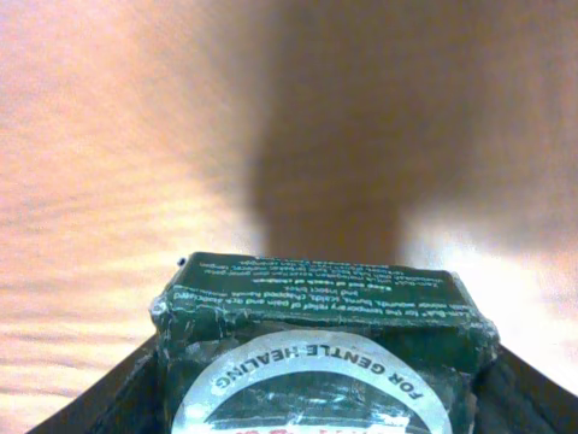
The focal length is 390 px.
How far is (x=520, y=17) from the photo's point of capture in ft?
0.352

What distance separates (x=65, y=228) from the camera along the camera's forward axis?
0.156 meters

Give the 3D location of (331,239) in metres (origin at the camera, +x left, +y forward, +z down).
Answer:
(-0.015, 0.133, 0.008)

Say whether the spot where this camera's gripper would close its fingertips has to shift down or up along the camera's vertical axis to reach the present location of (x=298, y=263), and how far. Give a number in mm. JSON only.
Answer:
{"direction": "up", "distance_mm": 25}

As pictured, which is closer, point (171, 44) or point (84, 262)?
point (171, 44)

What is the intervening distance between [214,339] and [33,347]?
14.5 centimetres

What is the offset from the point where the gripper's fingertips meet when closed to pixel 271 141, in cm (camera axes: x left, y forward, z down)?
(0.9, 3.6, -5.9)

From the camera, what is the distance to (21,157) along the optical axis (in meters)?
0.154

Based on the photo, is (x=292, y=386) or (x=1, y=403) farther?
(x=1, y=403)

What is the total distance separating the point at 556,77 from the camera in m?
0.108

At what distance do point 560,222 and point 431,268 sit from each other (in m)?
0.041

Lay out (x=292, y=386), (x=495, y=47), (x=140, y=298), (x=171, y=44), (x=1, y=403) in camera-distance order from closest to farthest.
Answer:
(x=292, y=386) < (x=495, y=47) < (x=171, y=44) < (x=140, y=298) < (x=1, y=403)

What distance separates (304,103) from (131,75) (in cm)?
6.2

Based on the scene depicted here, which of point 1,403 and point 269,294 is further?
point 1,403

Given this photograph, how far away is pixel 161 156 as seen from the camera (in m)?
0.140

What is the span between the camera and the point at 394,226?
0.127 metres

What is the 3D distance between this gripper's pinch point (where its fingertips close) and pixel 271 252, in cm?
5.0

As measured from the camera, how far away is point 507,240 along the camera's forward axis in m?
0.121

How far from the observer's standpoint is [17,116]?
15.0 centimetres

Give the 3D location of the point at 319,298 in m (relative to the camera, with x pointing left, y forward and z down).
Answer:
(-0.006, 0.073, 0.015)

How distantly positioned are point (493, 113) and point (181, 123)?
10.1 cm

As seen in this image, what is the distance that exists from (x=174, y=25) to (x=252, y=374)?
11.3cm

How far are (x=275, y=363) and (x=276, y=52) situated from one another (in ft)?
0.313

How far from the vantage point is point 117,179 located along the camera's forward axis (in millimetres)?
146

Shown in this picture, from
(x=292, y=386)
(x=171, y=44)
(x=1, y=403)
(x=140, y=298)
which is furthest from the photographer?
(x=1, y=403)

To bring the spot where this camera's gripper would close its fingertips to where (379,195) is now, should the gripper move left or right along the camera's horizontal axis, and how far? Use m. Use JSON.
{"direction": "right", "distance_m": 0.026}

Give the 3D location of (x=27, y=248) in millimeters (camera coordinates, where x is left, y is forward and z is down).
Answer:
(106, 162, 13)
